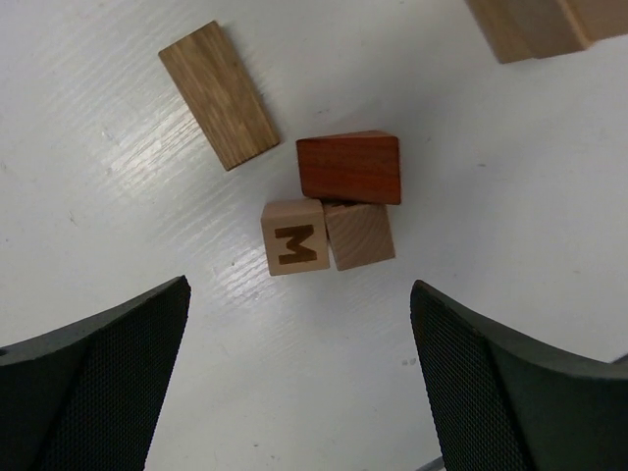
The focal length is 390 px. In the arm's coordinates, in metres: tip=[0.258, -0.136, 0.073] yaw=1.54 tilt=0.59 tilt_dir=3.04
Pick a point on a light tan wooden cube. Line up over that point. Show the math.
Light tan wooden cube: at (292, 225)
Spot straight below the gripper: (297, 254)
Offset right in the image ≈ -0.002 m
Offset up in the image ≈ 0.014 m
Image right, in the arm's axes = (cos(yaw), sin(yaw)) = (cos(1.54), sin(1.54)) = (0.031, 1.000)
Image up, in the arm's axes = (-sin(yaw), cos(yaw)) = (-1.000, 0.031)
Move = offset right × image right + offset up × image up = -0.002 × (0.031, 1.000) + 0.014 × (-1.000, 0.031) = (-0.014, -0.002) m
Target = tip + move = (0.258, -0.136) + (-0.014, -0.002) = (0.244, -0.138) m
Distance to move = √((-0.014)² + (-0.002)²) = 0.014 m
Lined up before the move (within 0.02 m)? 0.014 < 0.02, so yes
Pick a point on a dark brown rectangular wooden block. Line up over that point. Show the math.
Dark brown rectangular wooden block: at (203, 64)
Spot straight below the gripper: (297, 254)
Offset right in the image ≈ -0.042 m
Offset up in the image ≈ 0.084 m
Image right, in the arm's axes = (cos(yaw), sin(yaw)) = (cos(1.54), sin(1.54)) = (0.031, 1.000)
Image up, in the arm's axes = (-sin(yaw), cos(yaw)) = (-1.000, 0.031)
Move = offset right × image right + offset up × image up = -0.042 × (0.031, 1.000) + 0.084 × (-1.000, 0.031) = (-0.085, -0.039) m
Target = tip + move = (0.258, -0.136) + (-0.085, -0.039) = (0.173, -0.175) m
Distance to move = √((-0.085)² + (-0.039)²) = 0.094 m
Lined up before the move (within 0.02 m)? 0.094 ≥ 0.02, so no
